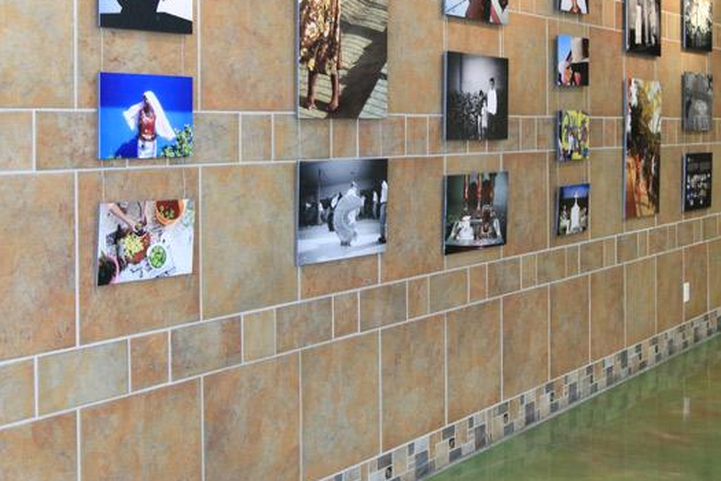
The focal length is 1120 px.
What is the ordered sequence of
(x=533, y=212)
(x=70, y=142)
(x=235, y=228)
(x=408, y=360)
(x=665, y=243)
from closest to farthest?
(x=70, y=142) < (x=235, y=228) < (x=408, y=360) < (x=533, y=212) < (x=665, y=243)

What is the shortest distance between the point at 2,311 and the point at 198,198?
2.89 feet

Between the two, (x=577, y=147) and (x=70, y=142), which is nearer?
(x=70, y=142)

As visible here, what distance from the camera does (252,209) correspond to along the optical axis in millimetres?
4337

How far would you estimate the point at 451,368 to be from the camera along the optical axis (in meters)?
5.62

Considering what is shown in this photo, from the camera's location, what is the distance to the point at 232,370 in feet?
14.2

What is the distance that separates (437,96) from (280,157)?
120 cm

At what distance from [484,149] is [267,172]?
1.72m

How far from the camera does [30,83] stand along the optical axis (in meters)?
3.48

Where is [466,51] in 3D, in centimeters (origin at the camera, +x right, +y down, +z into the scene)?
(53, -95, 556)

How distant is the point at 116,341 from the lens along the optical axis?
3.85m

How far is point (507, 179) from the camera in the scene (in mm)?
5983

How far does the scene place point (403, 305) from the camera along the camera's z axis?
5.25 meters

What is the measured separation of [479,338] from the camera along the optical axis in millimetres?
5848

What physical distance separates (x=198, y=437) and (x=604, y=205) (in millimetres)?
3694

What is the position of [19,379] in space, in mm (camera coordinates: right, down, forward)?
(-1036, 419, 3546)

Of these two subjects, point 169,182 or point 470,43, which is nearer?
point 169,182

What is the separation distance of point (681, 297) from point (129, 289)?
546cm

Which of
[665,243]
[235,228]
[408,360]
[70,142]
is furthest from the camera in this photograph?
[665,243]

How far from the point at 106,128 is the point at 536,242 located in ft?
10.6

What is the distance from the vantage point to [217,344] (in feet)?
13.9

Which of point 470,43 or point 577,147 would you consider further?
point 577,147

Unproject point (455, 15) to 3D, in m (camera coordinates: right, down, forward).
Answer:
(0.47, -1.11, 5.43)
